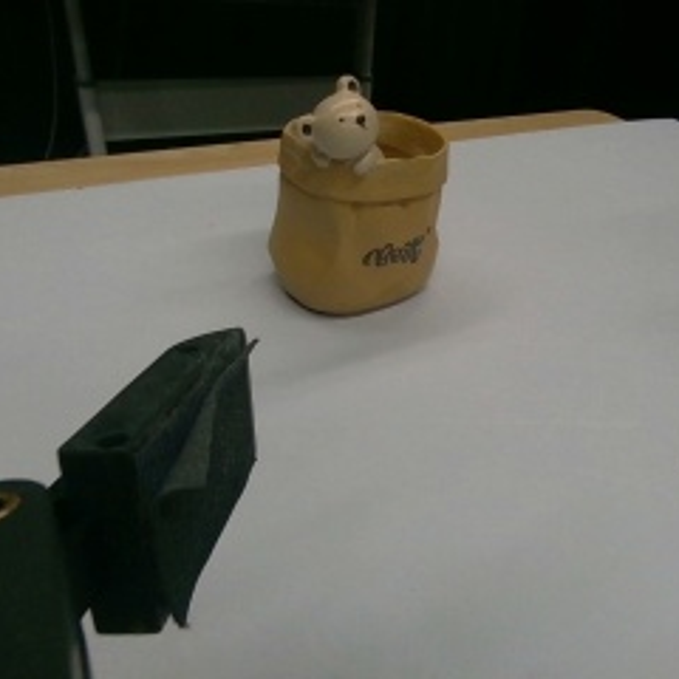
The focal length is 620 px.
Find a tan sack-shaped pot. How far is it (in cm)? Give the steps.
Pixel: (352, 247)
Opposite edges: (279, 204), (434, 220)
Apparent span = √((434 − 279)² + (220 − 204)²) = 156 px
True span ≈ 7.3 cm
Distance from the camera = focal length × true span / apparent span = 620 × 7.3 / 156 = 29.0 cm
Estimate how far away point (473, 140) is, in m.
0.540
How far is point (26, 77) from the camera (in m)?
1.448
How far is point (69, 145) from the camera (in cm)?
155.6
